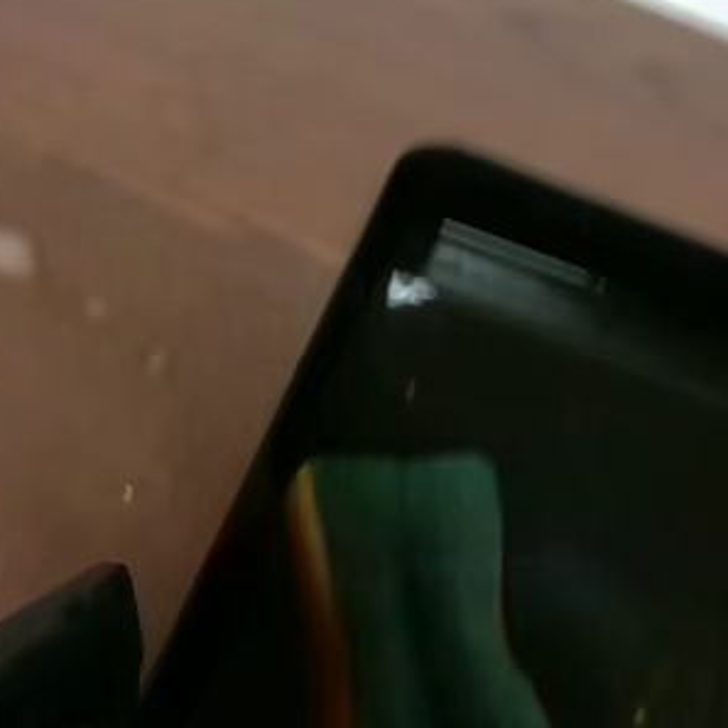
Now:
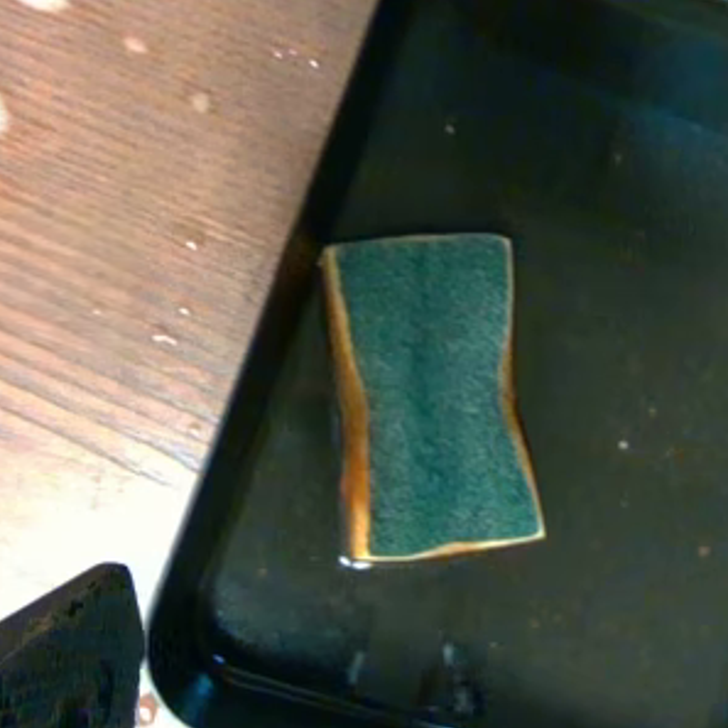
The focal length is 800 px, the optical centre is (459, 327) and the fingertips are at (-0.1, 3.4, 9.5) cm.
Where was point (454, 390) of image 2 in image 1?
[450, 621]
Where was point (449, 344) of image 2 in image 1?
[440, 567]
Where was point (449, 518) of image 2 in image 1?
out of view
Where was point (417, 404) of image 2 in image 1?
[409, 639]
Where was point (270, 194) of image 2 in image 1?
[221, 448]
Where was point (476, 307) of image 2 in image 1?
[466, 529]
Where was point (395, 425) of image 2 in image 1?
[384, 665]
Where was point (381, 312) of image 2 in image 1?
[363, 534]
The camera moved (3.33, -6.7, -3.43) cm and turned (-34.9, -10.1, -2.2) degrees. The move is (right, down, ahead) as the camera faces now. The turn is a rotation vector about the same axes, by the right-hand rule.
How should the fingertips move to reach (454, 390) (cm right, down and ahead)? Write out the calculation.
Match in image 1: (450, 621)
Lens distortion: small
Without the rotation = (450, 621) rotated by (34.9, 10.1, 2.2) degrees = (593, 118)
Disparity in y = 118 - 390 = -272 px
Pixels from centre = 118 - 327 = -209 px
Depth = (focal length * move down - pixels from centre * move ahead) / disparity = (800 * (-6.7) - (-209) * (-3.43)) / (-272) = (-5360 - 716.87) / (-272) = -6076.87 / (-272) = 22.3 cm
Right of the camera = (x - centre x) * depth / focal length = (454 - 459) * 22.3 / 800 = -0.1 cm
Down from the camera = (y - centre y) * depth / focal length = (390 - 327) * 22.3 / 800 = 1.8 cm
Offset = (right, down, depth) - fingertips = (-0.1, 1.8, 22.3) - (-0.1, 3.4, 9.5) = (0.0, -1.6, 12.8) cm
Between the fingers? no
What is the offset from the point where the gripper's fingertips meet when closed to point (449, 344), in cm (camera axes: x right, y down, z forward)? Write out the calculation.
Match in image 1: (440, 567)
Lens distortion: small
Without the rotation = (440, 567) rotated by (34.9, 10.1, 2.2) degrees = (587, 65)
Disparity in y = 65 - 344 = -279 px
Pixels from centre = 65 - 327 = -262 px
Depth = (focal length * move down - pixels from centre * move ahead) / disparity = (800 * (-6.7) - (-262) * (-3.43)) / (-279) = (-5360 - 898.66) / (-279) = -6258.66 / (-279) = 22.4 cm
Right of the camera = (x - centre x) * depth / focal length = (449 - 459) * 22.4 / 800 = -0.3 cm
Down from the camera = (y - centre y) * depth / focal length = (344 - 327) * 22.4 / 800 = 0.5 cm
Offset = (right, down, depth) - fingertips = (-0.3, 0.5, 22.4) - (-0.1, 3.4, 9.5) = (-0.2, -2.9, 12.9) cm
Between the fingers? no
